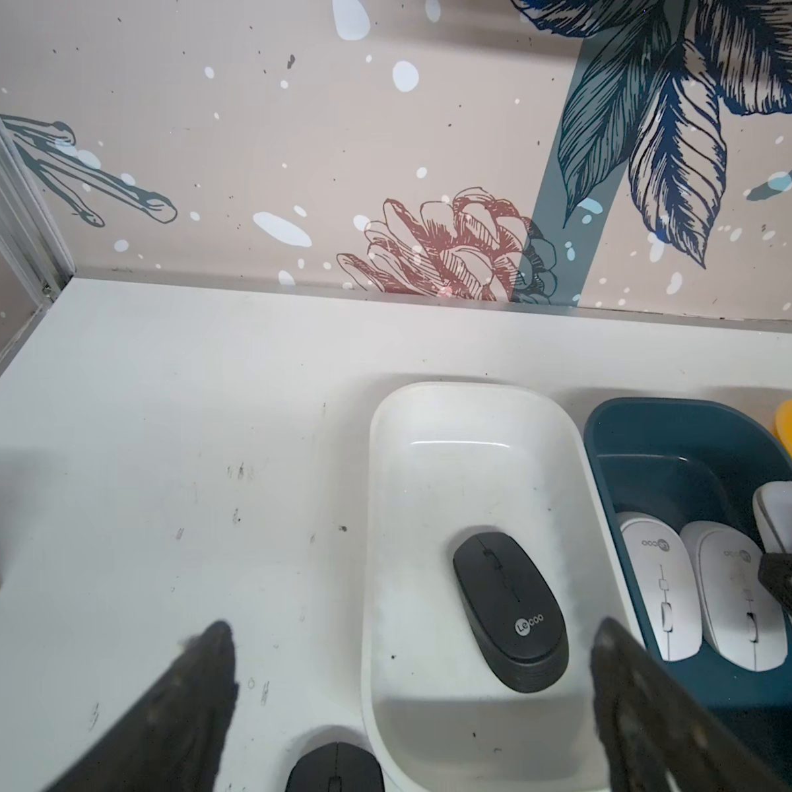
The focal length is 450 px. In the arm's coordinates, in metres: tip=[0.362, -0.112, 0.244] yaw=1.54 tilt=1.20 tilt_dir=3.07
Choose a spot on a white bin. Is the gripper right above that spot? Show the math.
White bin: pixel (464, 397)
Going straight down, the gripper lands at: (372, 736)
Offset right in the picture: about 0.065 m
Offset up in the picture: about 0.215 m
Picture right, in the arm's axes = (cos(yaw), sin(yaw)) = (cos(1.54), sin(1.54)) = (0.031, 1.000)
Picture up, in the arm's axes = (-sin(yaw), cos(yaw)) = (-1.000, 0.031)
Move = offset right * picture right + offset up * picture up = 0.065 * (0.031, 1.000) + 0.215 * (-1.000, 0.031) = (-0.213, 0.072) m
Target = tip + move = (0.362, -0.112) + (-0.213, 0.072) = (0.149, -0.040) m
Length of the move = sqrt((-0.213)^2 + 0.072^2) = 0.225 m
Lined up (within 0.02 m)? 0.225 >= 0.02, so no
